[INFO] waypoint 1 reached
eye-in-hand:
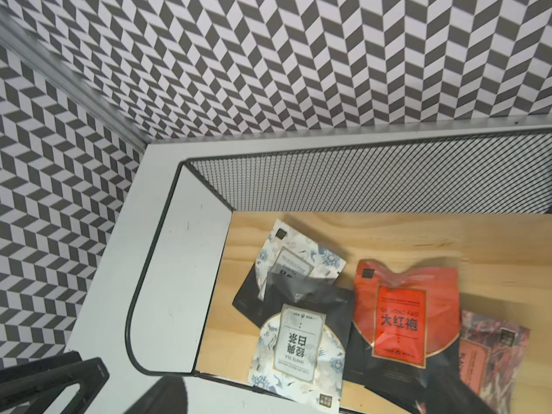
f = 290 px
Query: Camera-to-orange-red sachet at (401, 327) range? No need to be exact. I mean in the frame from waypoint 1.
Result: I'd say 0.22 metres.
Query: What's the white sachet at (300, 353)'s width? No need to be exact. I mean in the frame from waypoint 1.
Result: About 0.07 metres across.
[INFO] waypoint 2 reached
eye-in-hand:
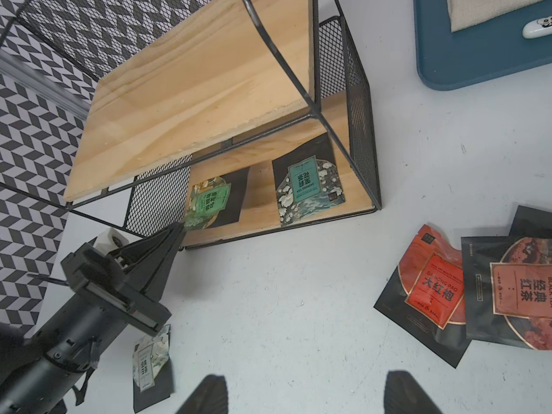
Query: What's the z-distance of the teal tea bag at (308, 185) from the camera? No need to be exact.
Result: Approximately 0.33 metres.
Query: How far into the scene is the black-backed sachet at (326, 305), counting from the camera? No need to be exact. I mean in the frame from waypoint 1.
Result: I'd say 0.24 metres.
